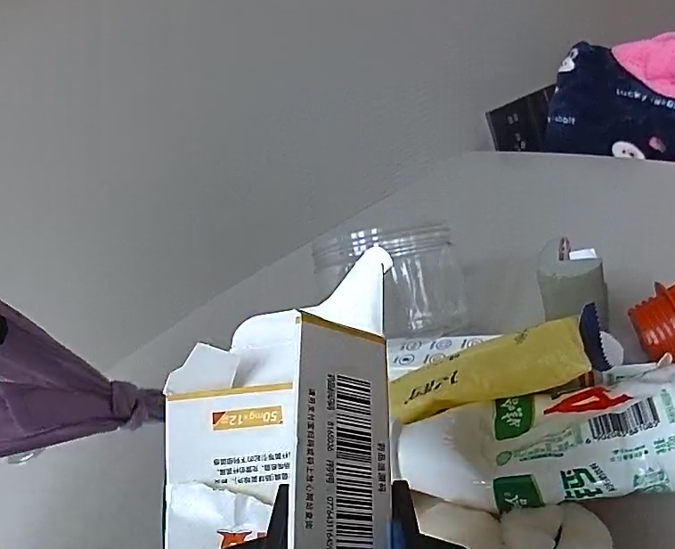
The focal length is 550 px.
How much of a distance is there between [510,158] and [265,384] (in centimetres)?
53.9

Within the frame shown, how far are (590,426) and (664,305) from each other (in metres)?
0.08

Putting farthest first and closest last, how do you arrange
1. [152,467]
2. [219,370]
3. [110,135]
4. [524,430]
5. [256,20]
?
[256,20] → [110,135] → [152,467] → [524,430] → [219,370]

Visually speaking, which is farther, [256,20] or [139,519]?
[256,20]

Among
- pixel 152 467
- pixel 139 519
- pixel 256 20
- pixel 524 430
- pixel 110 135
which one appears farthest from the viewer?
pixel 256 20

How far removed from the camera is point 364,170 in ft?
1.98

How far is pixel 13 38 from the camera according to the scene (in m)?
0.39

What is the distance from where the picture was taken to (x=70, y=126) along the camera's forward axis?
43.0cm

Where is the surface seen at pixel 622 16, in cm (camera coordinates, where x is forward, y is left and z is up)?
(84.8, -52.1, 50.9)

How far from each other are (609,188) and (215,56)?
1.251 feet

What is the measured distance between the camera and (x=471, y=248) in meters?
0.43

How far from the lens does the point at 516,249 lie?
402 mm

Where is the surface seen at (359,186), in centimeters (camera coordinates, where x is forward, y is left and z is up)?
(60.2, -2.4, 9.8)

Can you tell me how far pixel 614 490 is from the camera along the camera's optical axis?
160mm

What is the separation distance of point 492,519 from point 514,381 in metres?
0.06

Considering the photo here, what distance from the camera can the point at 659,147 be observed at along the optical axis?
1.864 ft

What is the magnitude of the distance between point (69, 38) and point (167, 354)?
0.989 ft

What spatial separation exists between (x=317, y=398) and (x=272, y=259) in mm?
461

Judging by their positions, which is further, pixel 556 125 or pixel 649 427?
pixel 556 125

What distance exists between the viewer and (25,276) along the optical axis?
42.6 centimetres

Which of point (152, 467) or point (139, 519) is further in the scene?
point (152, 467)

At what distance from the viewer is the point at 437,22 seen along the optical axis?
0.63m

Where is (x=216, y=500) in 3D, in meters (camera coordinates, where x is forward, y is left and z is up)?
(0.121, 0.029, -0.054)
